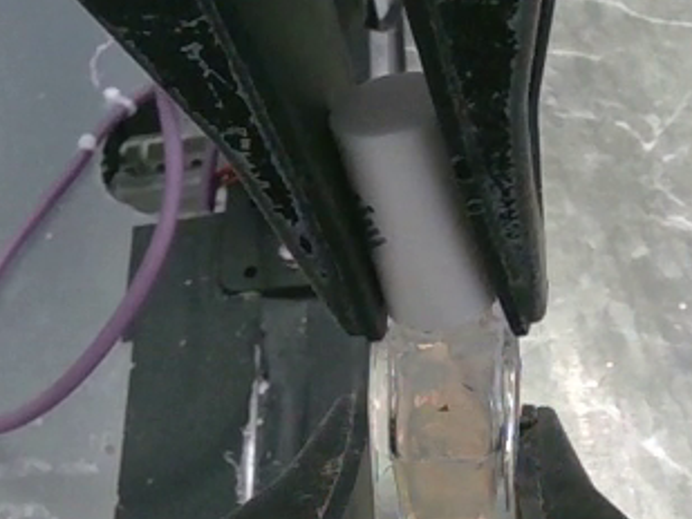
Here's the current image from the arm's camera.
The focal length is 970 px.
- How far does pixel x=684, y=99 lie from the point of view of this shot? No need to be exact. Spell it out.
- four hundred eighty-two millimetres
- What depth would a depth sensor at the camera report for pixel x=652, y=119? No need to be exact. Spell it out.
- four hundred seventy-eight millimetres
- Tell me the distance from the viewpoint to pixel x=1, y=432. No need to be exact. Spell it out.
- four hundred twenty-four millimetres
